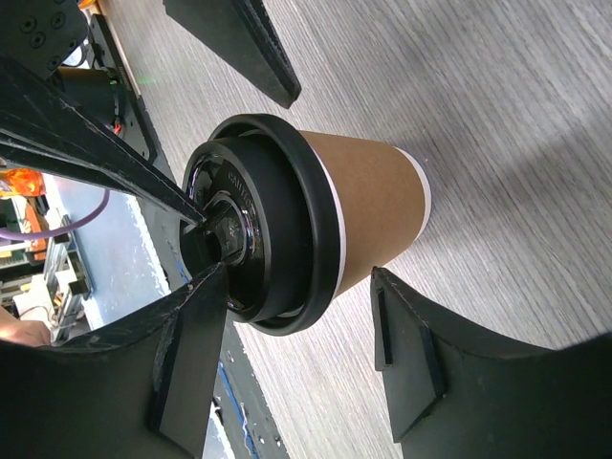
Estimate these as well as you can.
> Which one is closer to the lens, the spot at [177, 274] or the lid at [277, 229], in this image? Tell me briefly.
The lid at [277, 229], it seems.
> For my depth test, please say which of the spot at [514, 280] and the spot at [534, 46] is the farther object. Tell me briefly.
Probably the spot at [514, 280].
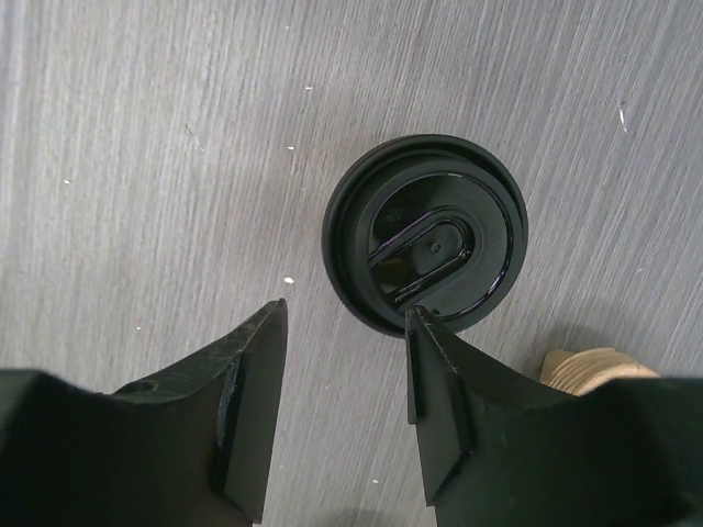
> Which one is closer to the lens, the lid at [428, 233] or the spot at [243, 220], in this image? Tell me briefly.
The lid at [428, 233], it seems.
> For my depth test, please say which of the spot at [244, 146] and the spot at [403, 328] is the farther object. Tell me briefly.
Probably the spot at [244, 146].
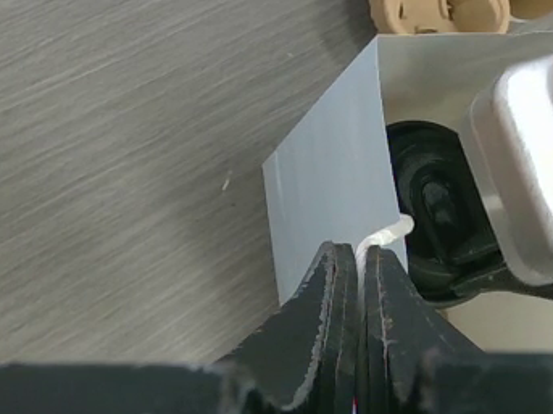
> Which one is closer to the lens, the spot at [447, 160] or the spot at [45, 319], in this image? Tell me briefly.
The spot at [447, 160], it seems.
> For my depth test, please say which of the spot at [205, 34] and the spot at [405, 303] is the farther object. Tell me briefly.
Probably the spot at [205, 34].
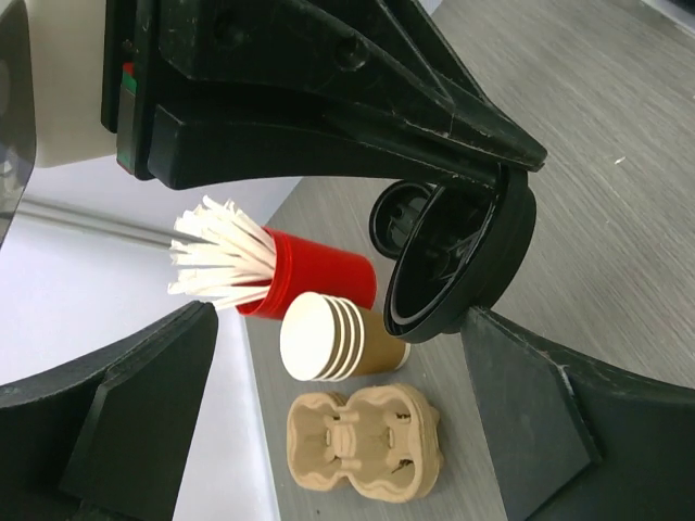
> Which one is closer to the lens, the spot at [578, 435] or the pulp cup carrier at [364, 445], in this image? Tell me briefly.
The spot at [578, 435], it seems.
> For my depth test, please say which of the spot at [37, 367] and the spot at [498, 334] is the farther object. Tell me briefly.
Probably the spot at [37, 367].
